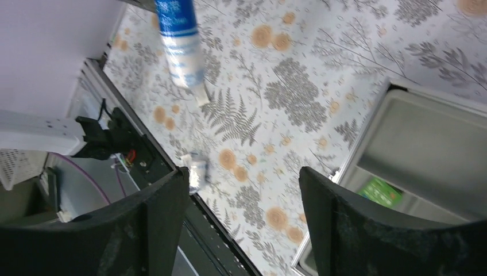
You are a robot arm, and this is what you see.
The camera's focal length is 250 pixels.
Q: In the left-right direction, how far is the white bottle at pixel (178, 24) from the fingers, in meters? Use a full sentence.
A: Measured left/right from the fingertips, the white bottle at pixel (178, 24) sits 0.047 m to the left.
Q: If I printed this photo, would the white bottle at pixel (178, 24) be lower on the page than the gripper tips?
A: No.
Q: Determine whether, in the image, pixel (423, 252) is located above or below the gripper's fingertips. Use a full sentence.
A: In the image, pixel (423, 252) is below the gripper's fingertips.
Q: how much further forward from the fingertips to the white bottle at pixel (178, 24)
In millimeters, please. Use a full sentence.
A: The remaining forward travel before the fingers are even with the white bottle at pixel (178, 24) is 94 mm.
